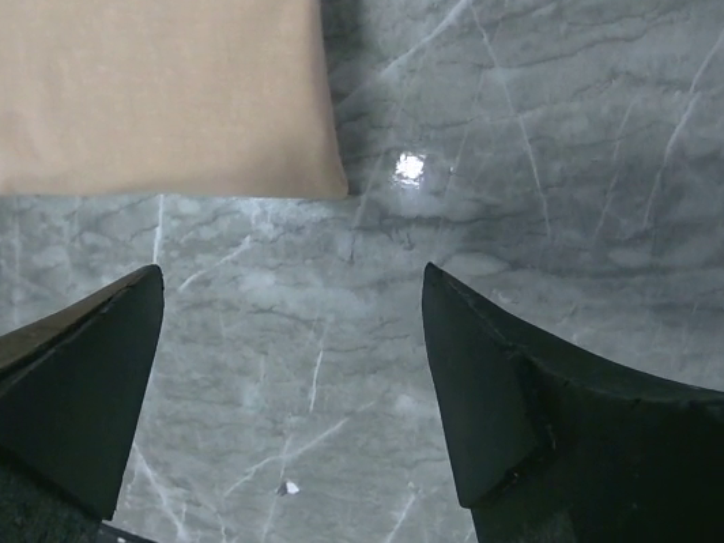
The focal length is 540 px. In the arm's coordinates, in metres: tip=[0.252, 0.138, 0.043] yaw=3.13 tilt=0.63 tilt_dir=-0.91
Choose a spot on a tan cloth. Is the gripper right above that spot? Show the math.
Tan cloth: pixel (67, 40)
Going straight down, the gripper lands at: (335, 234)
Gap right in the picture ≈ -0.090 m
Gap up in the picture ≈ 0.061 m
Picture right, in the arm's axes = (cos(yaw), sin(yaw)) = (cos(3.13), sin(3.13)) = (-1.000, 0.012)
Picture up, in the arm's axes = (-sin(yaw), cos(yaw)) = (-0.012, -1.000)
Move = gap right · picture right + gap up · picture up = -0.090 · (-1.000, 0.012) + 0.061 · (-0.012, -1.000) = (0.089, -0.062) m
New position = tip + move = (0.252, 0.138) + (0.089, -0.062) = (0.341, 0.076) m
Distance to move = √(0.089² + (-0.062)²) = 0.108 m
Lined up (within 0.02 m)? 0.108 ≥ 0.02, so no
